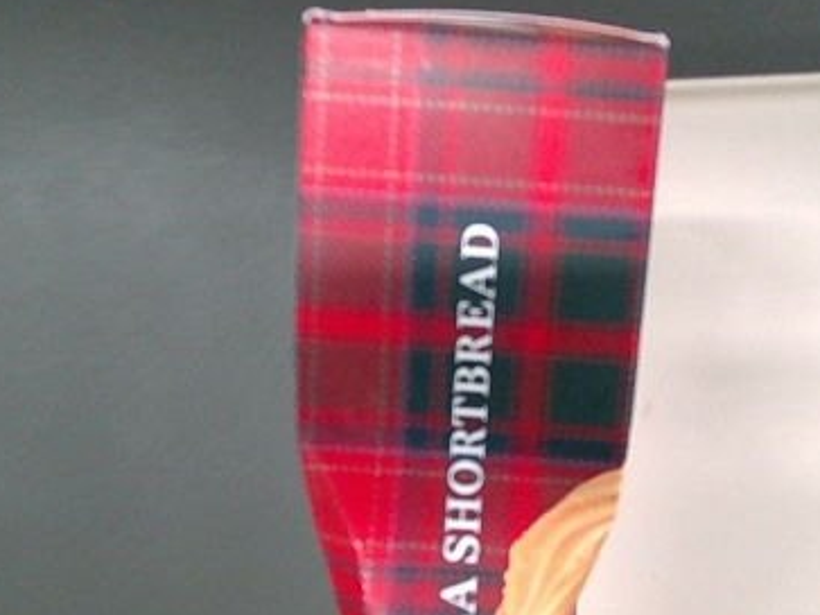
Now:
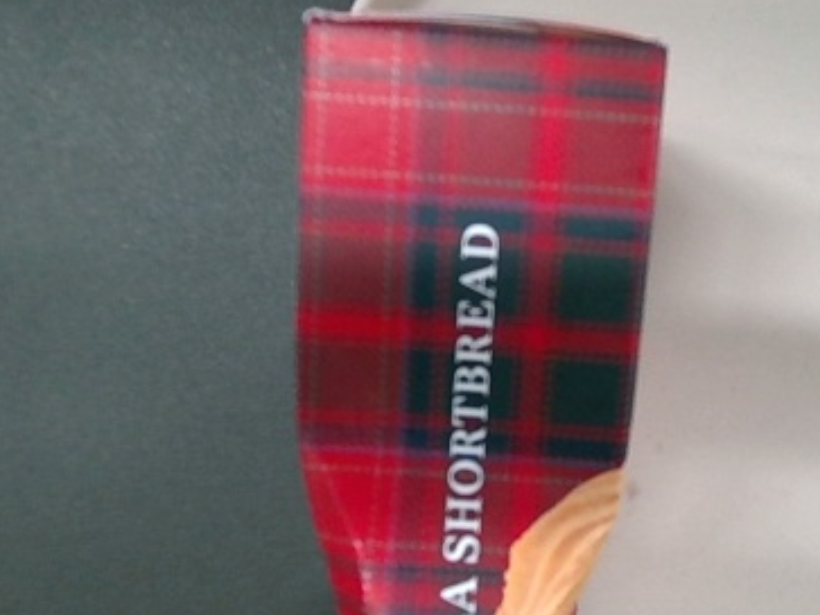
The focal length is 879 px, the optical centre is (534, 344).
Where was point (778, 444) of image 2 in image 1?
[730, 369]
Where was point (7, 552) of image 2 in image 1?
[279, 475]
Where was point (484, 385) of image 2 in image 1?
moved
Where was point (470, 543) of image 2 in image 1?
moved
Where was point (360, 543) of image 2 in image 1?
moved
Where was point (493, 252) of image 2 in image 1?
moved
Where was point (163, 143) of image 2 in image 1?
hidden
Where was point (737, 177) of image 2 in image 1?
[691, 214]
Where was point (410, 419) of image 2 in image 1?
moved
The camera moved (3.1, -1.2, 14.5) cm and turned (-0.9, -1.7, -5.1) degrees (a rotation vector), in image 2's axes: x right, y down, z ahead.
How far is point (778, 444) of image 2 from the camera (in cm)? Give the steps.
In image 1: (730, 369)
Lens distortion: small
With the camera's turn undone = (730, 369) rotated by (0.9, 1.7, 5.1) degrees = (755, 374)
Shift in y = 374 - 444 = -70 px
Pixels from centre = 374 - 344 = 30 px
Depth = (focal length * move down - pixels from centre * move ahead) / shift = (879 * (-1.2) - 30 * 14.5) / (-70) = (-1054.8 - 435) / (-70) = -1489.8 / (-70) = 21.3 cm
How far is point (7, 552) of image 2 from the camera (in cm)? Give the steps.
In image 1: (279, 475)
Lens distortion: small
With the camera's turn undone = (279, 475) rotated by (0.9, 1.7, 5.1) degrees = (298, 438)
Shift in x = 298 - 7 = 291 px
Pixels from centre = 298 - 534 = -236 px
Depth = (focal length * move right - pixels from centre * move ahead) / shift = (879 * 3.1 - (-236) * 14.5) / 291 = (2724.9 - (-3422)) / 291 = 6146.9 / 291 = 21.1 cm
